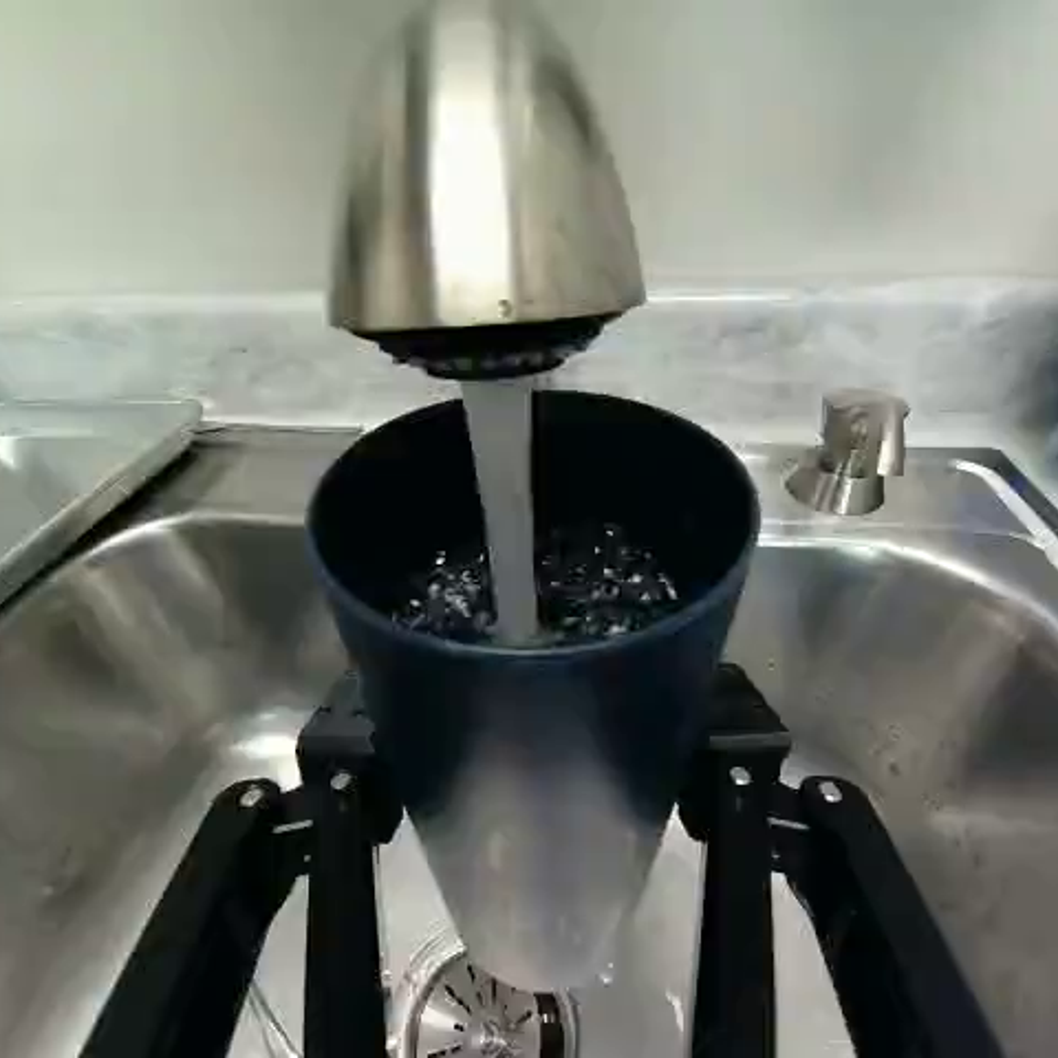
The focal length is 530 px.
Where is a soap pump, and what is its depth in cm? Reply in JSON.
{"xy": [854, 452], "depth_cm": 28.9}
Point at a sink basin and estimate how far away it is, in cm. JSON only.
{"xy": [9, 772], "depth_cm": 27.7}
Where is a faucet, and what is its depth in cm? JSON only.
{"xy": [488, 188], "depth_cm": 7.1}
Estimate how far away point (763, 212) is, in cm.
32.7
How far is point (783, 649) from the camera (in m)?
0.33
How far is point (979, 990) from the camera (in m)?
0.25
